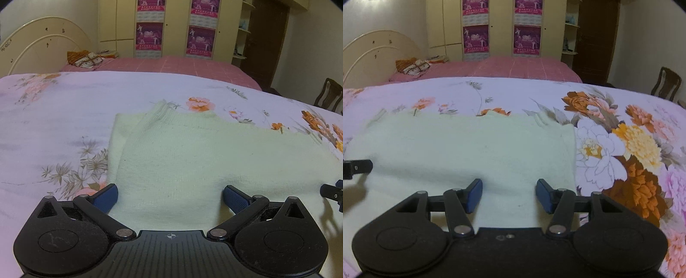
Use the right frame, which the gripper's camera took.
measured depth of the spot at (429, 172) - 15.5 centimeters
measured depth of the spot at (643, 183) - 16.2 centimeters
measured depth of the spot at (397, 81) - 122.3 centimeters
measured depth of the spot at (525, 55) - 217.6 centimeters
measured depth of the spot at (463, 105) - 29.9 centimeters
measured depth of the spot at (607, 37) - 221.7 centimeters
